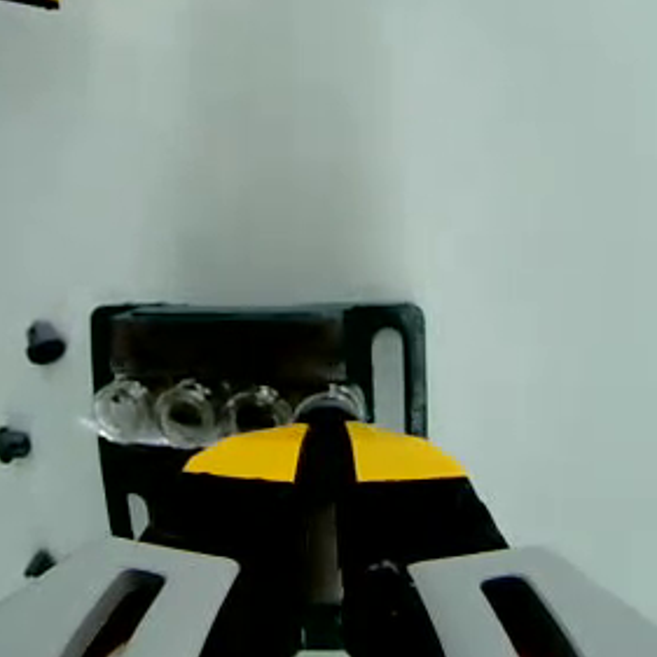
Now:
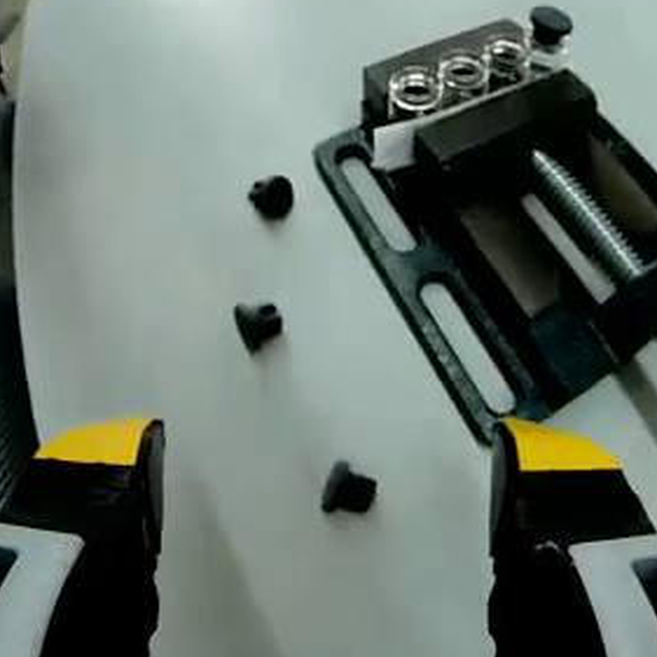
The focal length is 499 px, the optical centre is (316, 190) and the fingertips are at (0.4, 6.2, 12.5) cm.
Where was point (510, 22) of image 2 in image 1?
[333, 327]
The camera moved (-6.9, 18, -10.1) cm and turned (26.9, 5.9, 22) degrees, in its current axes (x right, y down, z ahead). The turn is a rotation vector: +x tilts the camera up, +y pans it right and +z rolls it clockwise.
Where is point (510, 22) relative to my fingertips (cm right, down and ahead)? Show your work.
Match in image 1: (333, 327)
Lens distortion: noticeable, but triangulation still works here
Without the rotation = (333, 327) rotated by (-26.9, -5.9, -22) degrees = (398, 622)
Parallax in y = 622 - 22 = 600 px
Pixels from centre = 622 - 190 = 432 px
Depth = (focal length · move down - pixels from centre · move ahead) / parallax = (499 · 18 - 432 · (-10.1)) / 600 = (8982 - (-4363.2)) / 600 = 13345.2 / 600 = 22.2 cm
Right of the camera ≈ 9.6 cm
Down from the camera ≈ -8.3 cm
From the fingertips = (right, down, depth) - fingertips = (9.6, -8.3, 22.2) - (0.4, 6.2, 12.5) = (9.2, -14.5, 9.7) cm
If I closed now, would that point be between the fingertips? no
